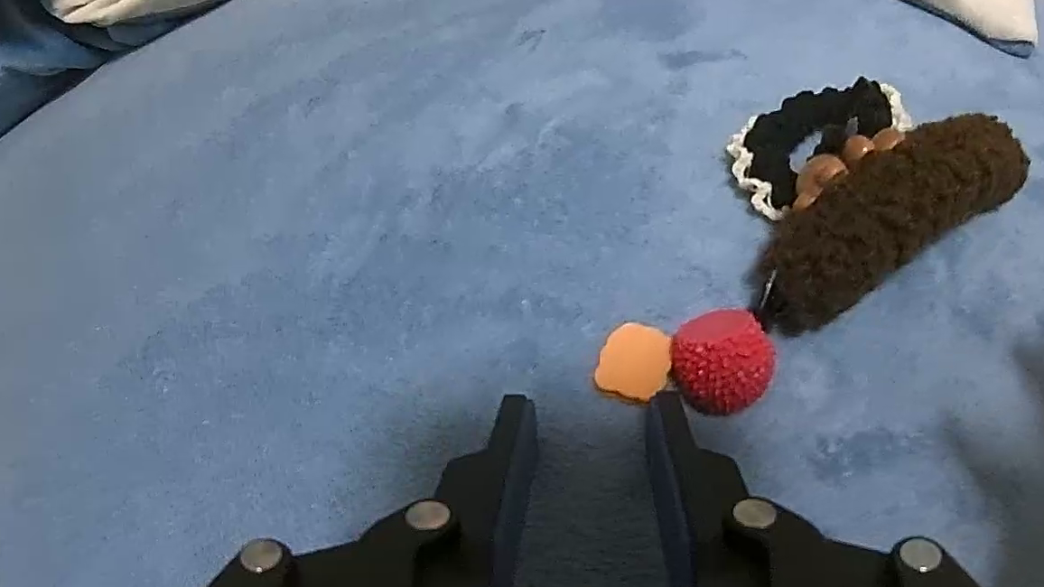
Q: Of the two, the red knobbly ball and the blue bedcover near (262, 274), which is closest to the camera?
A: The red knobbly ball.
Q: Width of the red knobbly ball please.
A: 0.9 inches.
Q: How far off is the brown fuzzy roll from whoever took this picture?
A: 5.2 inches.
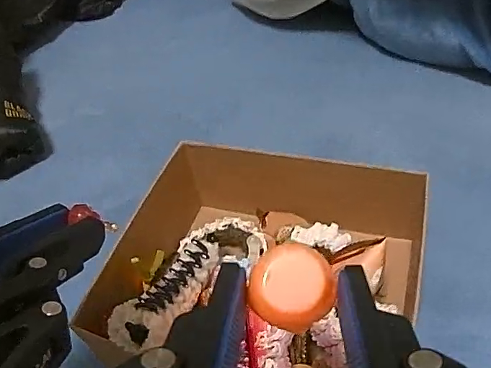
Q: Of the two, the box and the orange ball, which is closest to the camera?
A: The orange ball.
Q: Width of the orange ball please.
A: 1.0 inches.
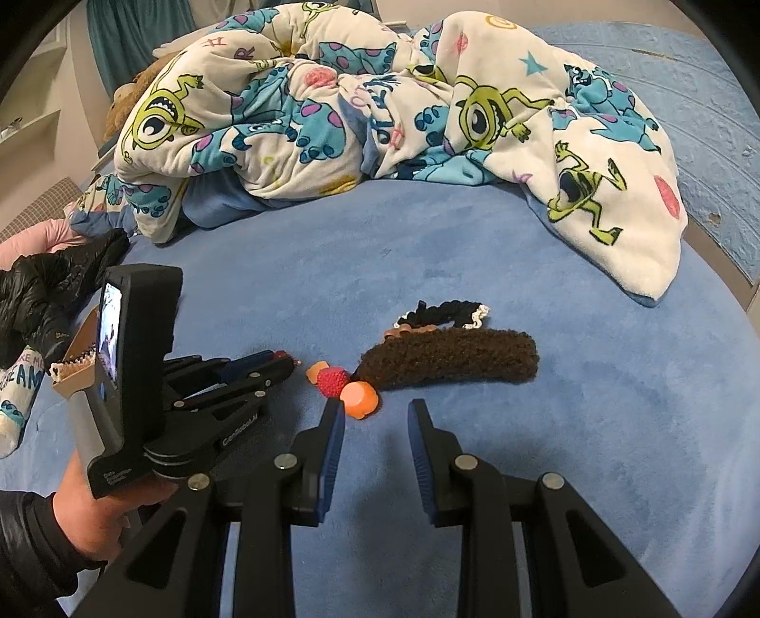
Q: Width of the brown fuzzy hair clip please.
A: 1.3 inches.
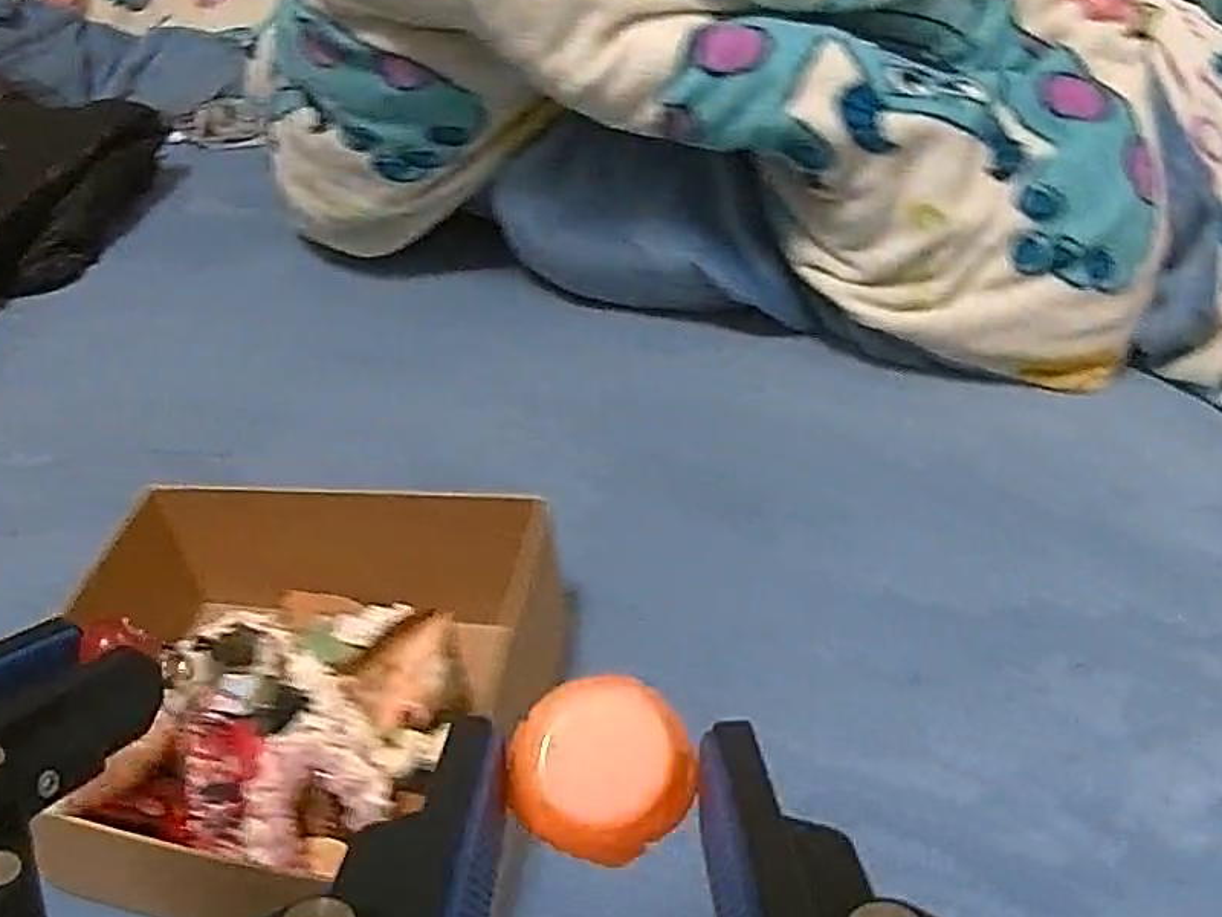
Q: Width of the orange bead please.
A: 1.0 inches.
